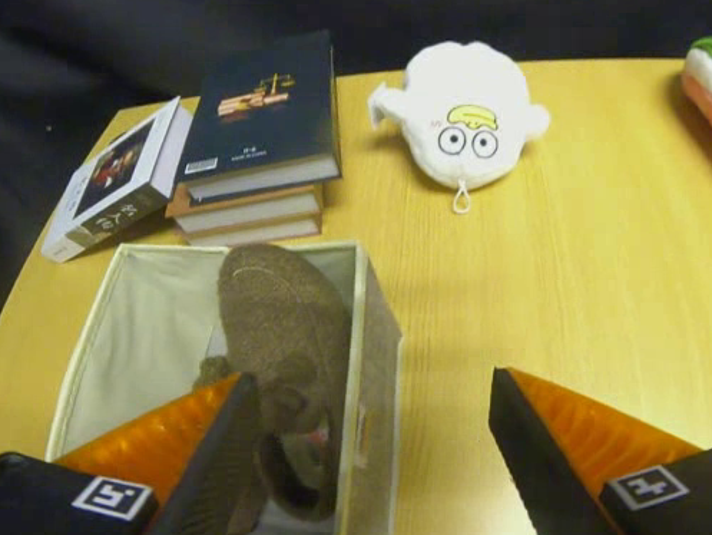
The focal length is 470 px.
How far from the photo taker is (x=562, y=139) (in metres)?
0.518

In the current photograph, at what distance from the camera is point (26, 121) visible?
78.4 centimetres

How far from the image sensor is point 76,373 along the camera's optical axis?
0.264m

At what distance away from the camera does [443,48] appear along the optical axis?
0.484 meters

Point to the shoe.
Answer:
(288, 333)

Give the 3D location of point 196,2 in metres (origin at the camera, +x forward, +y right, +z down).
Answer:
(0.612, -0.267, -0.475)

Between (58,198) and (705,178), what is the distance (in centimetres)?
122.3

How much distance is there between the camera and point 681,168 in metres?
0.453

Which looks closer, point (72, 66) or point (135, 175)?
point (135, 175)

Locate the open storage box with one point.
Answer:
(373,406)

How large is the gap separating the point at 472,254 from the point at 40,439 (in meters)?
0.532

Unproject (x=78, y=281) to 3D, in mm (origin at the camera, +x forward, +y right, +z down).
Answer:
(540, -361, 36)

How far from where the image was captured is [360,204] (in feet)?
1.727

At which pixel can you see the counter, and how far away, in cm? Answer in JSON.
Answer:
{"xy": [593, 290], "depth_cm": 40.6}

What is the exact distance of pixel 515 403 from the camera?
13.1 centimetres

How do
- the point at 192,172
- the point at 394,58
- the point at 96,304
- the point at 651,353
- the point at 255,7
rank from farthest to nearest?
the point at 394,58 > the point at 255,7 > the point at 192,172 > the point at 651,353 > the point at 96,304

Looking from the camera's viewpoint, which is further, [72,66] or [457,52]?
[72,66]

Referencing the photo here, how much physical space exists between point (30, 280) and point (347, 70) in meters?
0.644

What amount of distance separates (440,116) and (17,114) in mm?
892

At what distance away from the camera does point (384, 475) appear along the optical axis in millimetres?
313
